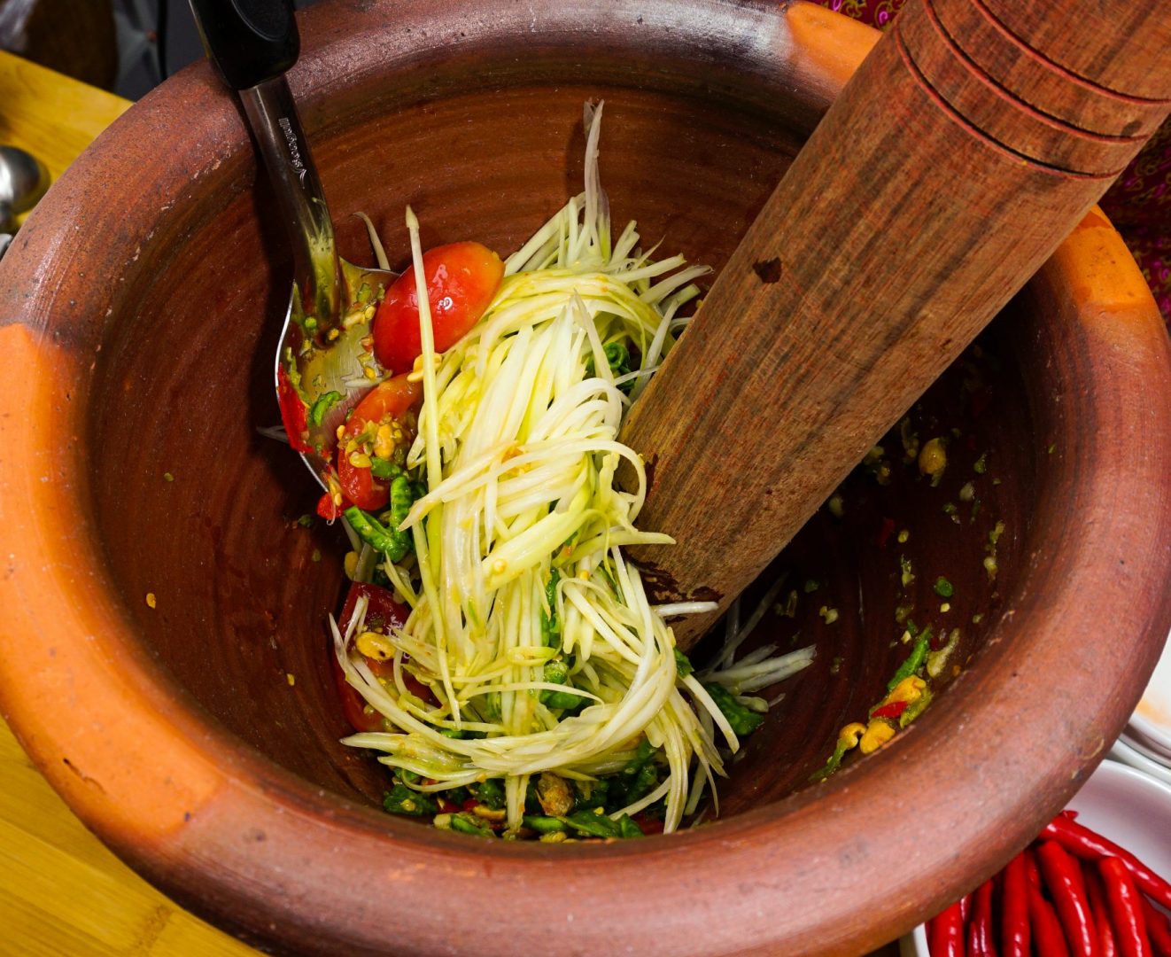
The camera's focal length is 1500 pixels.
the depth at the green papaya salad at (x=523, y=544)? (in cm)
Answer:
approximately 32.0 cm
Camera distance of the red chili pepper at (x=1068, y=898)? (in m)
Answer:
approximately 0.356 m
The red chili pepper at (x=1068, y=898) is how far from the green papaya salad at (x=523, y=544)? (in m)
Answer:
approximately 0.158 m
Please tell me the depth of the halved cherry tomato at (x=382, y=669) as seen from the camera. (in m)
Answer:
approximately 0.340 m
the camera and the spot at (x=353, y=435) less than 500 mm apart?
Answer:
yes
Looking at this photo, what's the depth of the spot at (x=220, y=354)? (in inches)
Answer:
approximately 12.5 in
